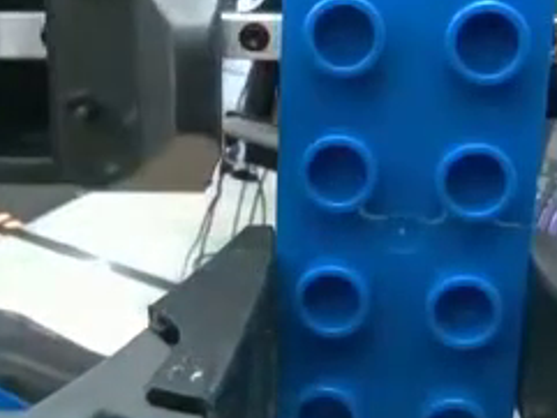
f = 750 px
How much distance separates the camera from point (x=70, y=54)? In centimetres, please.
about 13.7 centimetres

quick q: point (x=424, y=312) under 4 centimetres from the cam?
no

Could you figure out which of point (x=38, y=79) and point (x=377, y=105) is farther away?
point (x=38, y=79)

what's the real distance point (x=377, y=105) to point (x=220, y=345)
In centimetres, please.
about 3.2 centimetres

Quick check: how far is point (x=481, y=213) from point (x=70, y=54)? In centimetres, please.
about 8.6 centimetres

